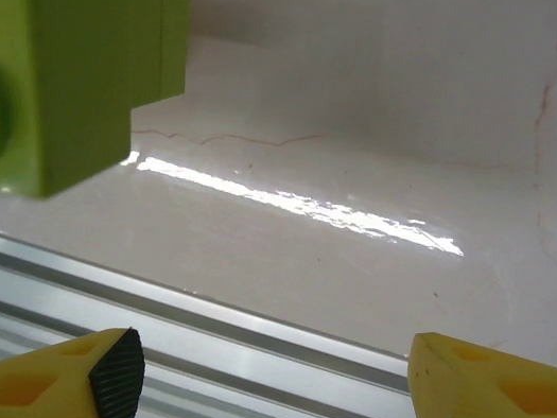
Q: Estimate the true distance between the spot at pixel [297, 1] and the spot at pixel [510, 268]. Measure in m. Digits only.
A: 0.132
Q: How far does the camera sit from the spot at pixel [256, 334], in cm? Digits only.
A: 20.0
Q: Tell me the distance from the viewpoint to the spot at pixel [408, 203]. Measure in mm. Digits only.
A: 165
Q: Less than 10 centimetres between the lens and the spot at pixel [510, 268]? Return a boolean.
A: false
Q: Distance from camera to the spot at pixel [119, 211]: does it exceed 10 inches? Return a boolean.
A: false
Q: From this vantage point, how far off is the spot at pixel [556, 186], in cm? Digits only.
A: 15.5
